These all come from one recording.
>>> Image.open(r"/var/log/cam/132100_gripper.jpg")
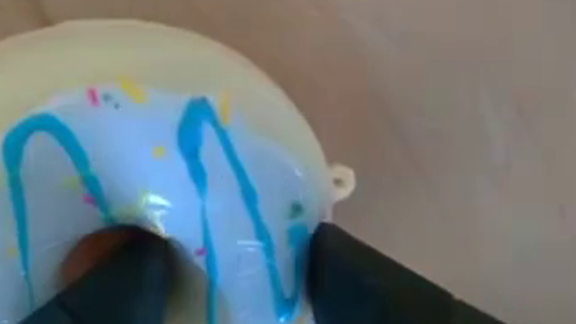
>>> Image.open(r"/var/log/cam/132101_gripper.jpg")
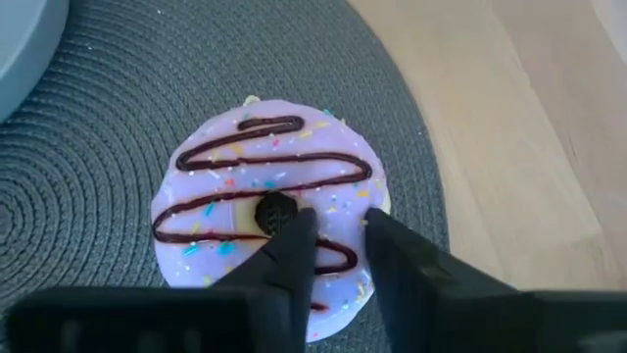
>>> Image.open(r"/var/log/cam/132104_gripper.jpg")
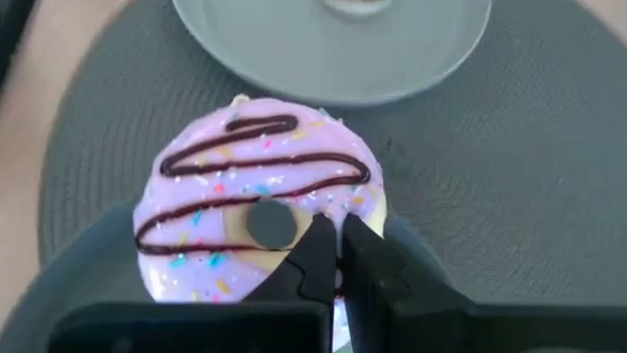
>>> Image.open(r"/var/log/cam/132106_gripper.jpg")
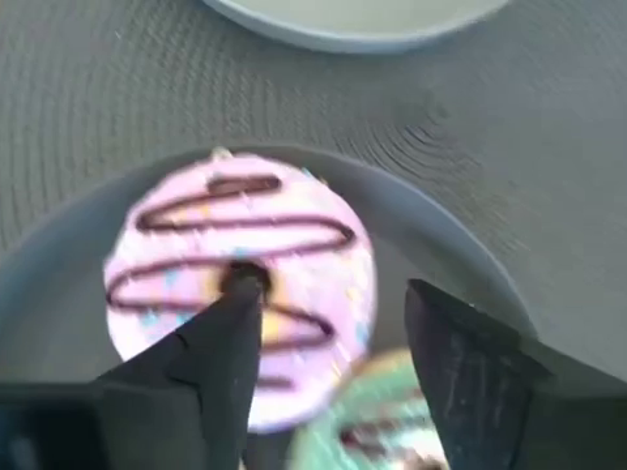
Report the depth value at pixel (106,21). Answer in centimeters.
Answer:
16.4 centimetres.
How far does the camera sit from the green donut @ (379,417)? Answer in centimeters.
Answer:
11.5 centimetres.
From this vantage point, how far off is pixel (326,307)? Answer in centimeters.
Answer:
11.8 centimetres.
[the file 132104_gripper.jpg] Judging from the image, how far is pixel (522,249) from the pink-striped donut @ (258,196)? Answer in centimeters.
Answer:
15.0 centimetres.
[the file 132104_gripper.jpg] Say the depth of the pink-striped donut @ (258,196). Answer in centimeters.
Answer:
10.9 centimetres.
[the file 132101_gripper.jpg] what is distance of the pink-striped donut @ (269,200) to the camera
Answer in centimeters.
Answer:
10.1 centimetres.
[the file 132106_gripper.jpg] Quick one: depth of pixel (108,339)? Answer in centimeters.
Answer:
13.6 centimetres.
